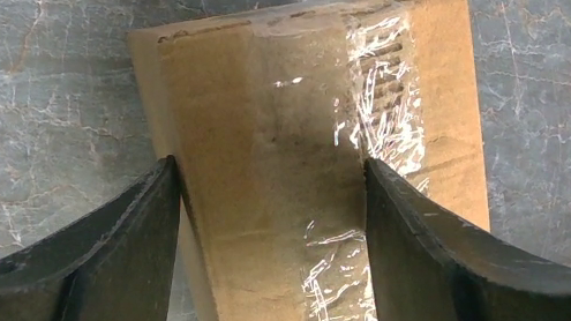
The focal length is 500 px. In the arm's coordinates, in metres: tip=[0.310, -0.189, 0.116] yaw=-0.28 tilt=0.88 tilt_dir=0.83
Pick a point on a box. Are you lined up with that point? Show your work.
Box: at (293, 90)
Spot straight below the gripper: (272, 172)
Error right in the picture ≈ -0.001 m
Error up in the picture ≈ 0.025 m
Picture right, in the arm's axes = (cos(yaw), sin(yaw)) = (cos(-0.28), sin(-0.28)) = (0.961, -0.276)
Picture up, in the arm's axes = (-sin(yaw), cos(yaw)) = (0.276, 0.961)
Move = error right × picture right + error up × picture up = -0.001 × (0.961, -0.276) + 0.025 × (0.276, 0.961) = (0.006, 0.024) m
Target = tip + move = (0.310, -0.189) + (0.006, 0.024) = (0.316, -0.165) m
Length of the move = √(0.006² + 0.024²) = 0.025 m
Lined up (within 0.02 m)? 0.025 ≥ 0.02, so no
